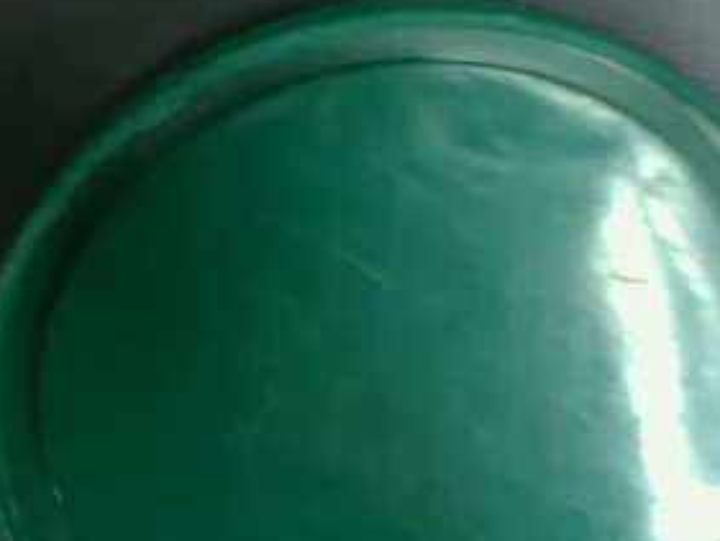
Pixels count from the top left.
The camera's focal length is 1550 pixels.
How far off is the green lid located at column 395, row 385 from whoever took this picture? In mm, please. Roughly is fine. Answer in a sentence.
The depth at the green lid located at column 395, row 385 is 158 millimetres.

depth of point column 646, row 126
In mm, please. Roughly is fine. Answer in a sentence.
Seen from the camera, point column 646, row 126 lies at a depth of 149 millimetres.

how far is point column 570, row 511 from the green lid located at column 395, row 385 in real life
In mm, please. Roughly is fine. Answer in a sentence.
As the crow flies, the green lid located at column 395, row 385 to point column 570, row 511 is 25 millimetres.

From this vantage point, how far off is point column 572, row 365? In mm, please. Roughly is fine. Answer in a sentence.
Point column 572, row 365 is at a depth of 159 millimetres.

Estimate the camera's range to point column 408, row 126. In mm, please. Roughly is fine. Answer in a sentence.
The range from the camera to point column 408, row 126 is 147 millimetres.

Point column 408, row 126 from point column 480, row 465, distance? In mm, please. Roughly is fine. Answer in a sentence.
The estimated distance from point column 480, row 465 to point column 408, row 126 is 38 millimetres.

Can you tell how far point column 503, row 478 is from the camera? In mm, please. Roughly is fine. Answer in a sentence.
The camera is separated from point column 503, row 478 by 163 millimetres.

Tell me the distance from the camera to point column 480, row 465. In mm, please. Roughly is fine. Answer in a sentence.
The range from the camera to point column 480, row 465 is 163 millimetres.

